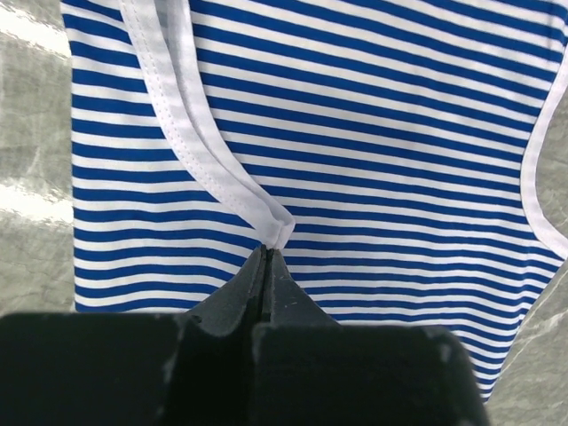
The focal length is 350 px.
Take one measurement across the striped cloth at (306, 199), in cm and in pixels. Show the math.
Real size ≈ 26.6 cm
Endpoints: (74, 199), (536, 199)
Size in the image = 536 - 74 = 462 px
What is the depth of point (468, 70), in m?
0.185
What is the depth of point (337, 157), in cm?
18.3
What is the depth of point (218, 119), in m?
0.162
